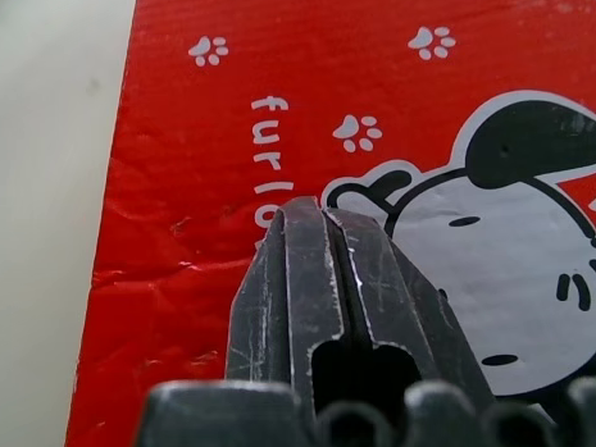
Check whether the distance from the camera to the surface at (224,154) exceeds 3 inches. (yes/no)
yes

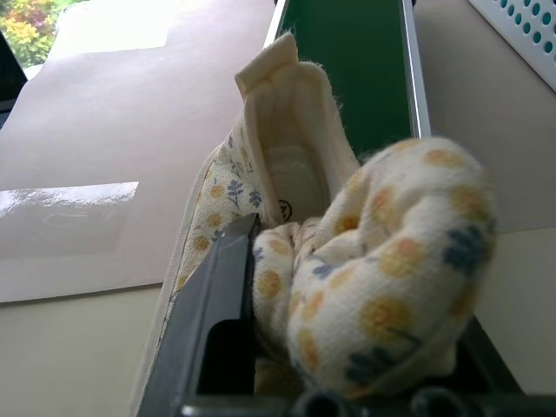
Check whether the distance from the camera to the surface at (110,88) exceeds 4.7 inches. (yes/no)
yes

